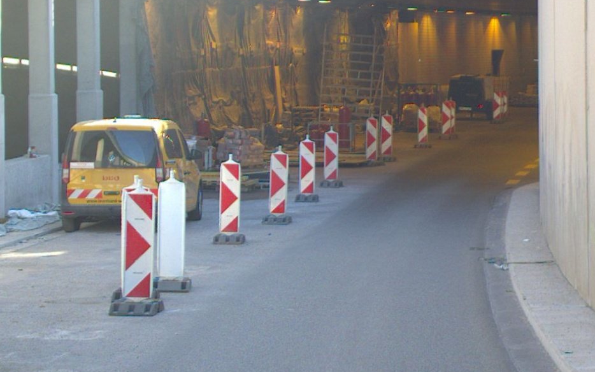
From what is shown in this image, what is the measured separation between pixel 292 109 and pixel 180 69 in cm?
1481

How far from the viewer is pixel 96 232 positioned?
3346 centimetres

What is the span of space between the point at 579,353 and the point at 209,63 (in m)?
37.4

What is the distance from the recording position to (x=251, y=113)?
58.6m

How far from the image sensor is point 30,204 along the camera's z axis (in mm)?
36473

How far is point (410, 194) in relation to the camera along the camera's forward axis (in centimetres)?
4382

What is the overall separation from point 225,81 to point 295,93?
9.97 m

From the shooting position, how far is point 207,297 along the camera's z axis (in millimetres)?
22784

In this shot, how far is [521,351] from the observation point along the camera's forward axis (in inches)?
707

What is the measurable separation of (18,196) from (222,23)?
66.9 ft

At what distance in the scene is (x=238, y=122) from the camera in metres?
55.6

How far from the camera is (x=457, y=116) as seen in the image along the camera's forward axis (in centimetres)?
7394

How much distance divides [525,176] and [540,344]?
31722mm

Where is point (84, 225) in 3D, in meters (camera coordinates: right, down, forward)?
(-3.46, 0.64, 35.44)

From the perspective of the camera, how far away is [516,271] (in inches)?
1071

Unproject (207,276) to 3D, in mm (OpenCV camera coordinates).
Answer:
(-998, 1001, 24192)

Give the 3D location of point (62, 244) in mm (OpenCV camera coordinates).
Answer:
(-3303, 815, 30671)
